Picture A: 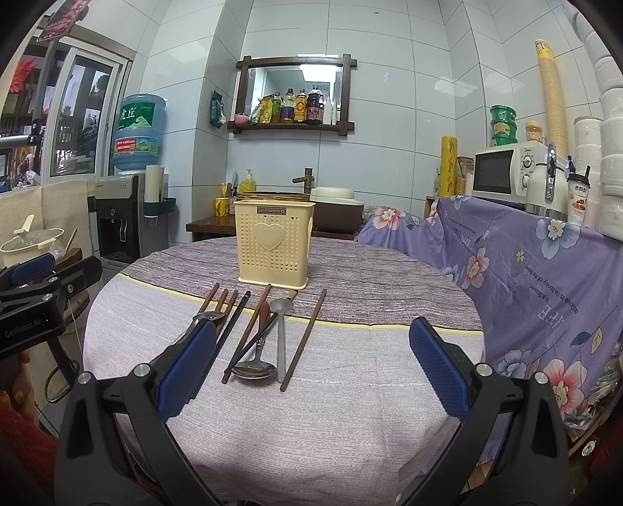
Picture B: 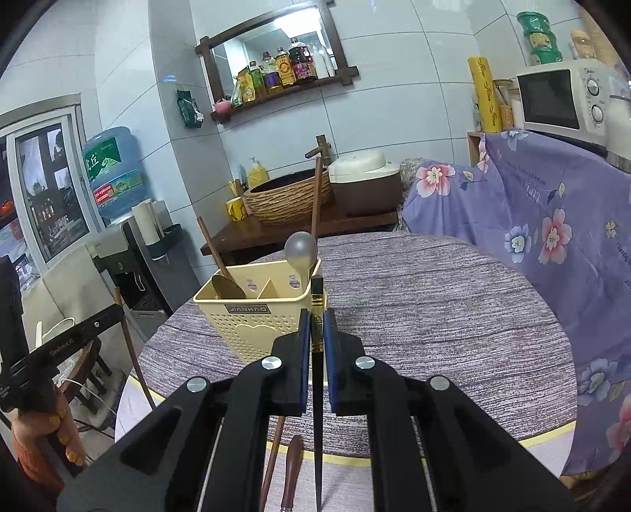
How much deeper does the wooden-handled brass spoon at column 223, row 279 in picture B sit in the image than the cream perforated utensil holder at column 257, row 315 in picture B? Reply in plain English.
About 6.0 cm.
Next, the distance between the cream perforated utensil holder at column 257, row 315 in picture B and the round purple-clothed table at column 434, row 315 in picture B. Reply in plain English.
About 26.2 cm, straight-line.
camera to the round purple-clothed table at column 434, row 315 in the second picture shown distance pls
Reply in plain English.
The round purple-clothed table at column 434, row 315 in the second picture shown sits about 33.2 cm away.
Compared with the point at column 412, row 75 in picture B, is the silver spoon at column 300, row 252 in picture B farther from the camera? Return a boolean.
False
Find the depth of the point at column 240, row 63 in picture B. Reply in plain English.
95.8 cm or so.
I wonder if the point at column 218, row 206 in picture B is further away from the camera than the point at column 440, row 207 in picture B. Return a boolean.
True
